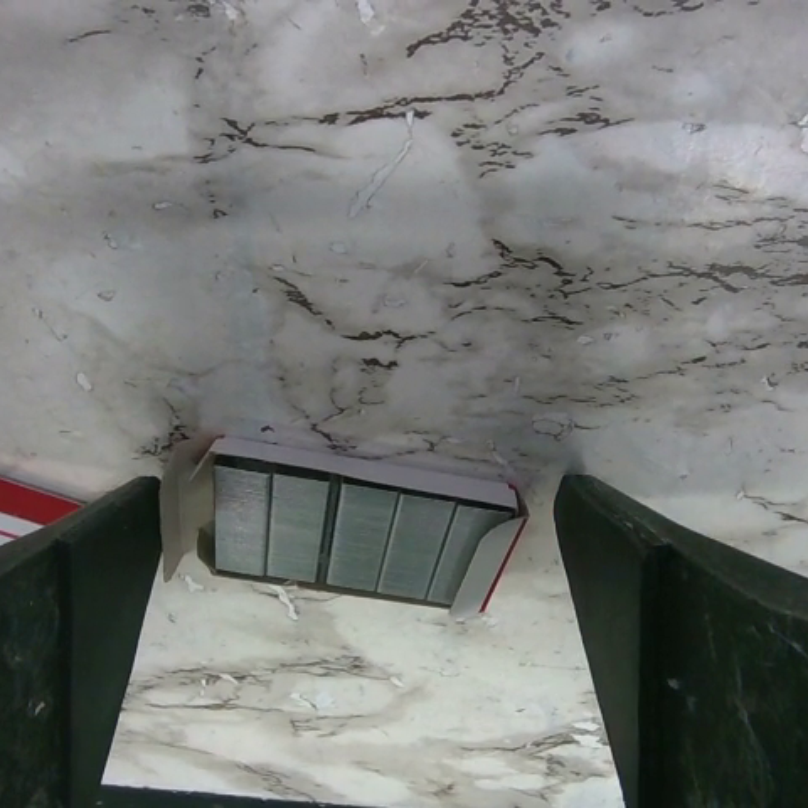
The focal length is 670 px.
Would you say the small white cardboard staple box seen at (187,497) is less than 0.02 m from the gripper's fingertips?
no
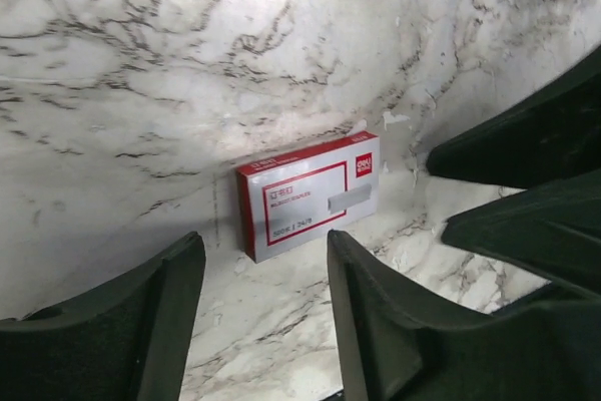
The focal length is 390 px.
Would you say the small white cardboard staple box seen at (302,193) is less than 0.05 m from the gripper's fingertips?
yes
